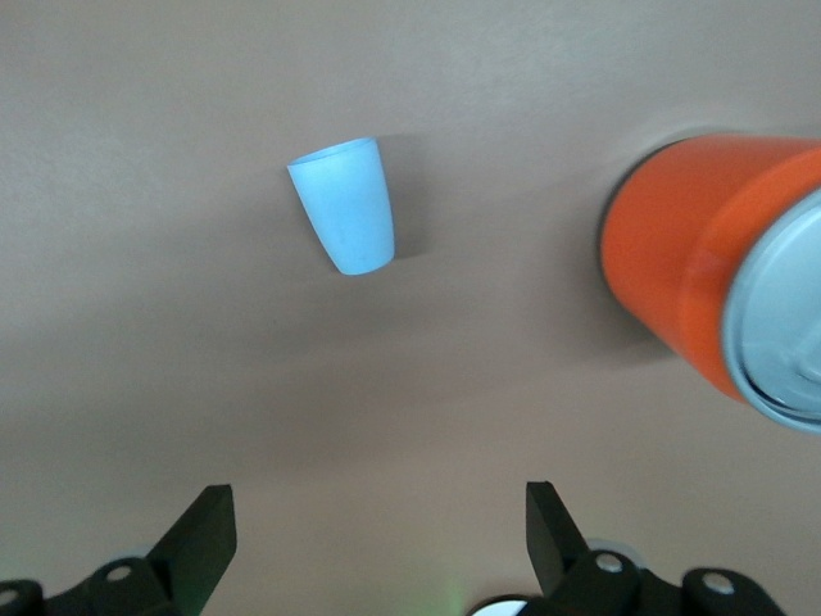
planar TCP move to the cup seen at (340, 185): left 0.046 m, up 0.132 m
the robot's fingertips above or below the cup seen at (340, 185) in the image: below
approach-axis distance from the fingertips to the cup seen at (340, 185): 0.255 m
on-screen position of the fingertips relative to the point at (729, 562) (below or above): above
